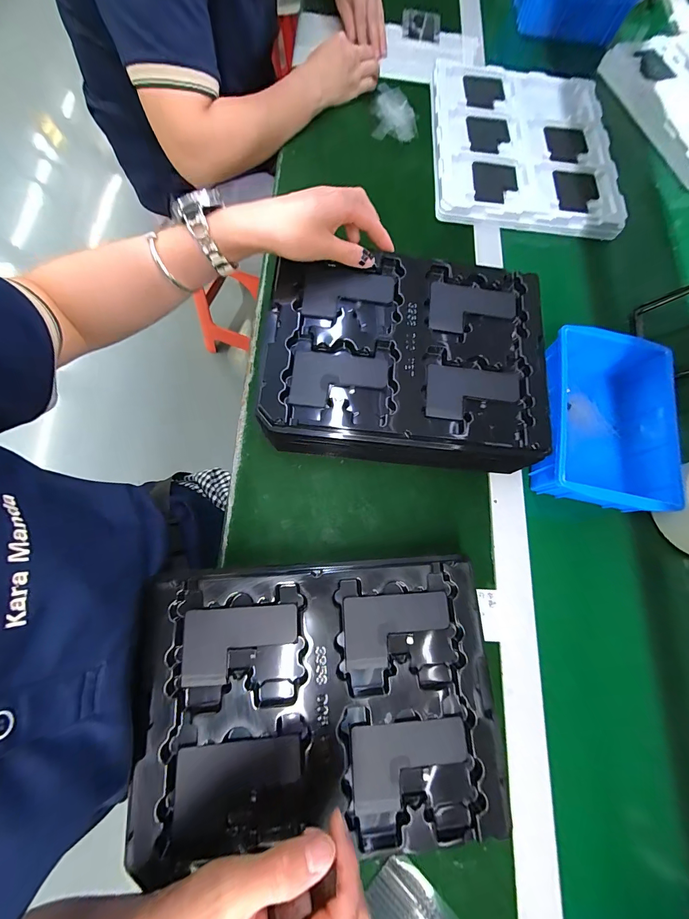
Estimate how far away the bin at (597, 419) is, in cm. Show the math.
Edge pixels: (606, 330), (606, 508)
Physical size ≈ 21.0 cm
Size in pixels = 508 - 330 = 178 px
Focal length ≈ 340 px
Distance = focal length · physical size / size in pixels = 340 · 21.0 / 178 = 40.1 cm
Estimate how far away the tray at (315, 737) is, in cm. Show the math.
Edge pixels: (135, 727), (500, 730)
Physical size ≈ 30.3 cm
Size in pixels = √((500 - 135)² + (730 - 727)²) = 365 px
Distance = focal length · physical size / size in pixels = 340 · 30.3 / 365 = 28.2 cm
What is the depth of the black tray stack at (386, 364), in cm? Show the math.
Edge pixels: (259, 364), (545, 364)
Physical size ≈ 31.9 cm
Size in pixels = 545 - 259 = 286 px
Distance = focal length · physical size / size in pixels = 340 · 31.9 / 286 = 37.9 cm
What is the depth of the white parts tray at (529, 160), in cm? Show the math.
Edge pixels: (433, 161), (615, 162)
Physical size ≈ 29.4 cm
Size in pixels = √((615 - 433)² + (162 - 161)²) = 182 px
Distance = focal length · physical size / size in pixels = 340 · 29.4 / 182 = 54.9 cm
